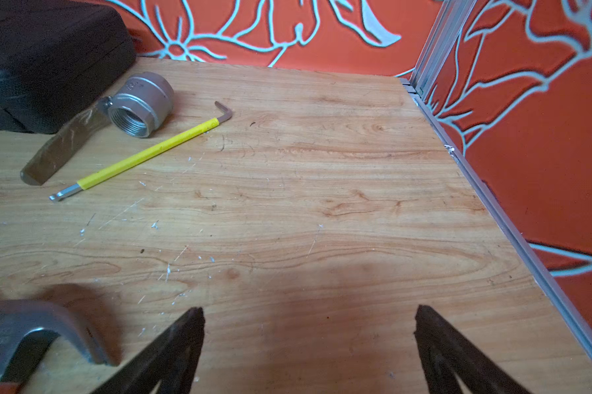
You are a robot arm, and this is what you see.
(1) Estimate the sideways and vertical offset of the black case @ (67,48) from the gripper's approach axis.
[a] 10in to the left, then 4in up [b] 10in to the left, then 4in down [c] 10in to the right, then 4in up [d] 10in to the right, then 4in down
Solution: a
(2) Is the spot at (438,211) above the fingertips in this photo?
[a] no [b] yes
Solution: b
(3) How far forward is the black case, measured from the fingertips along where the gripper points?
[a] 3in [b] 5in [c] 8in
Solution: c
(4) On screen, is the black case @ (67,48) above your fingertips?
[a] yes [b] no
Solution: a
